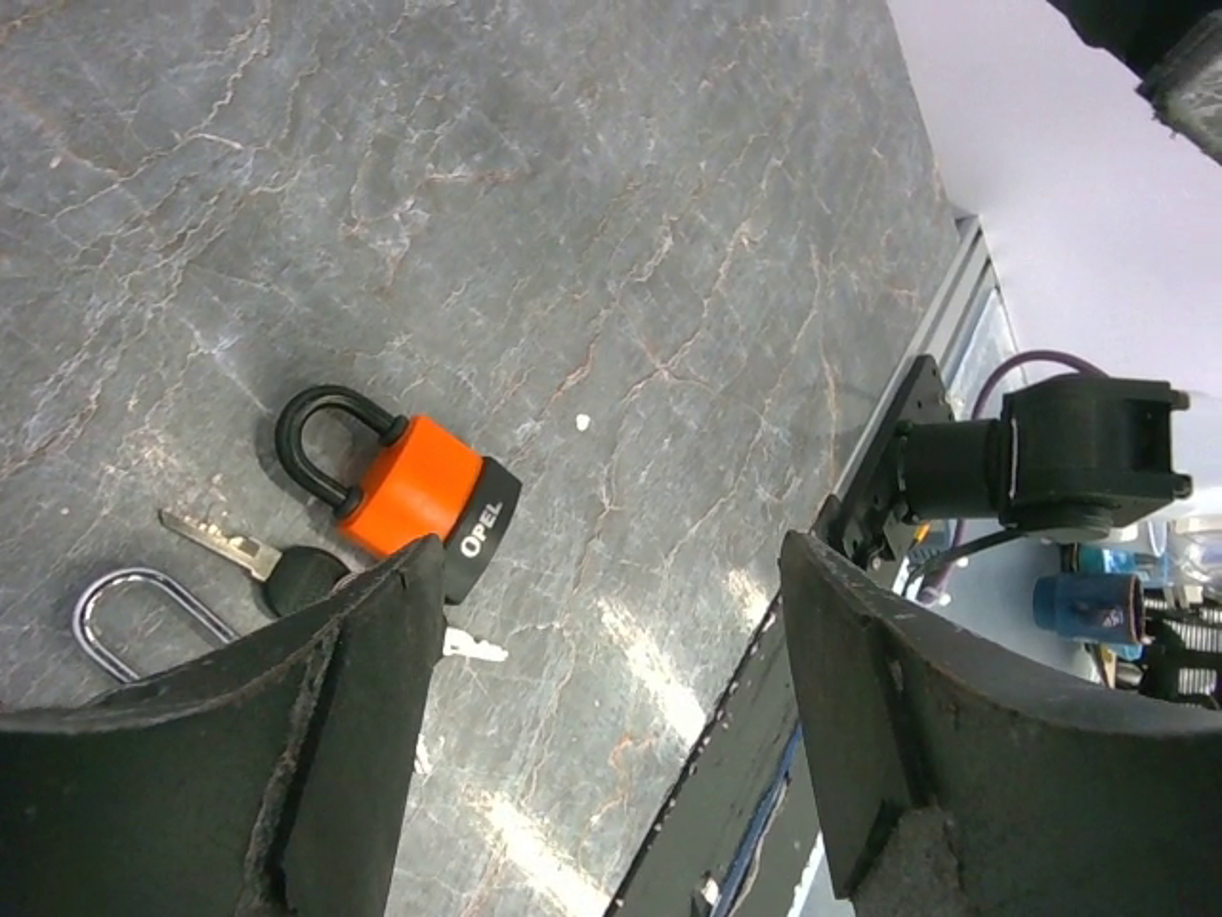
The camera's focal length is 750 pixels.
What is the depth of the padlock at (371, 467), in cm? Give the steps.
True size ≈ 7.2 cm
Edge pixels: (282, 410), (497, 547)
Size in the image = sqrt((497 - 282)^2 + (547 - 410)^2) = 255 px
Depth = focal length * true size / size in the image = 750 * 7.2 / 255 = 21.2 cm
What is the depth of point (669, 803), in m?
0.318
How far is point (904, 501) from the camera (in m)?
0.472
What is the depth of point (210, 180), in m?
0.200
